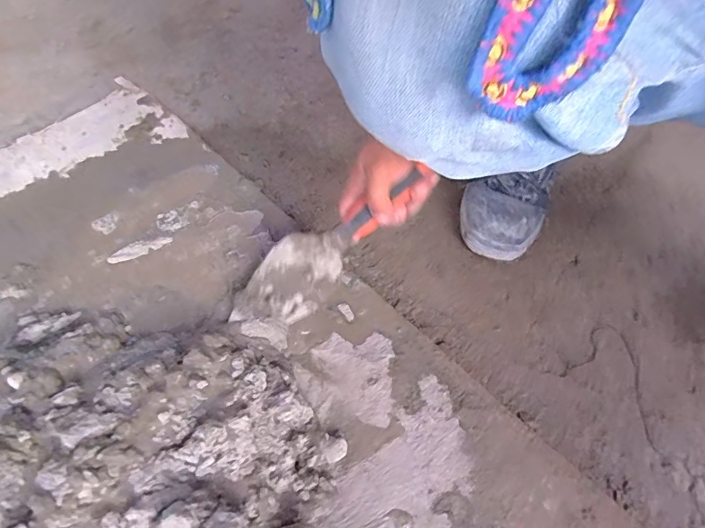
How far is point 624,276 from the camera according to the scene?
568 mm

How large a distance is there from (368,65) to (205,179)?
554 millimetres

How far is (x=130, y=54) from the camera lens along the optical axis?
0.827 metres

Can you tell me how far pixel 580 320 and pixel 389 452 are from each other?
282mm

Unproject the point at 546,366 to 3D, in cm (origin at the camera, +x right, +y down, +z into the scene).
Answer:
(22.6, 11.9, 51.5)

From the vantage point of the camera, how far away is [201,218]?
0.626 m

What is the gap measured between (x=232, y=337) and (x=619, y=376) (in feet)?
1.455

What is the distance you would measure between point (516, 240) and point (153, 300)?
463 mm

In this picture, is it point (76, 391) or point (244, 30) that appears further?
point (244, 30)

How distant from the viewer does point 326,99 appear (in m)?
0.763

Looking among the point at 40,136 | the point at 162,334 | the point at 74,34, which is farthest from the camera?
the point at 74,34

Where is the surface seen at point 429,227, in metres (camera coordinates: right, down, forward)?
(0.107, -0.050, 0.611)

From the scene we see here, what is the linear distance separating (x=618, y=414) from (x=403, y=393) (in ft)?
0.773

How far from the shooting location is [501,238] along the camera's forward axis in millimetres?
539

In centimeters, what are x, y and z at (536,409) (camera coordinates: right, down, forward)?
(20.5, 16.1, 49.0)

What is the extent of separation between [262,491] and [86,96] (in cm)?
74.1

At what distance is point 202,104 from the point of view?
768mm

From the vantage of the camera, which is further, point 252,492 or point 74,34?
point 74,34

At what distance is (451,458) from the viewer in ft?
1.509

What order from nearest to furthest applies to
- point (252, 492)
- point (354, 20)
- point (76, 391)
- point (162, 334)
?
point (354, 20)
point (252, 492)
point (76, 391)
point (162, 334)

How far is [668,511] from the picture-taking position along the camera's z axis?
0.434 meters

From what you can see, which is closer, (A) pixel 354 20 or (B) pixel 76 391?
(A) pixel 354 20

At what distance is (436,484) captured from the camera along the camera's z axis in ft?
1.471
